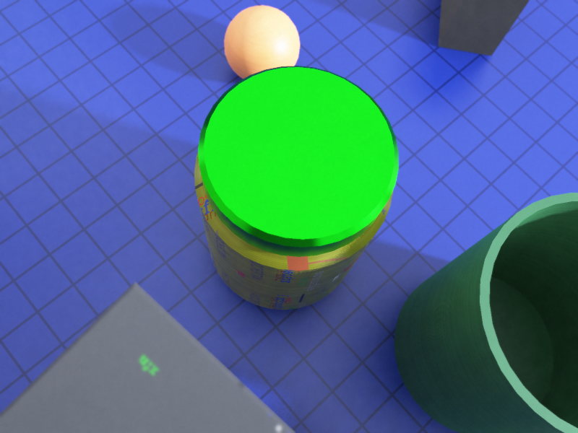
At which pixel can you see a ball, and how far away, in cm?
(261, 40), 26.7 cm

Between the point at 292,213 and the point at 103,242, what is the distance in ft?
0.438

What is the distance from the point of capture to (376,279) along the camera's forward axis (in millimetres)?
268

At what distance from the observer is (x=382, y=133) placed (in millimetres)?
181

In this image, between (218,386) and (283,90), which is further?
(283,90)

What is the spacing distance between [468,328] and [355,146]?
68 mm

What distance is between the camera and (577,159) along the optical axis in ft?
0.984

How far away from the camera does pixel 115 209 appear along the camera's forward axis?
271mm

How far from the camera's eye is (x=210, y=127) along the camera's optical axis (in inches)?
6.98

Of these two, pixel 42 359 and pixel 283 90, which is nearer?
pixel 283 90

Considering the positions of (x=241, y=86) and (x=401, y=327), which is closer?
(x=241, y=86)

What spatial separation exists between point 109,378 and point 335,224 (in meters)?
0.097

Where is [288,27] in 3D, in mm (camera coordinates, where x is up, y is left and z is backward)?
(95, 0, -273)

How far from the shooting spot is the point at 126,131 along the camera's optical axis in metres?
0.286

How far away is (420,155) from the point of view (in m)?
0.294

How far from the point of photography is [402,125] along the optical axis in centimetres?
29.9

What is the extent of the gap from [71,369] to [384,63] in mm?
269

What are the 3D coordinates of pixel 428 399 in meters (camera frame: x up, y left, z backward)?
(-0.078, -0.059, -0.230)
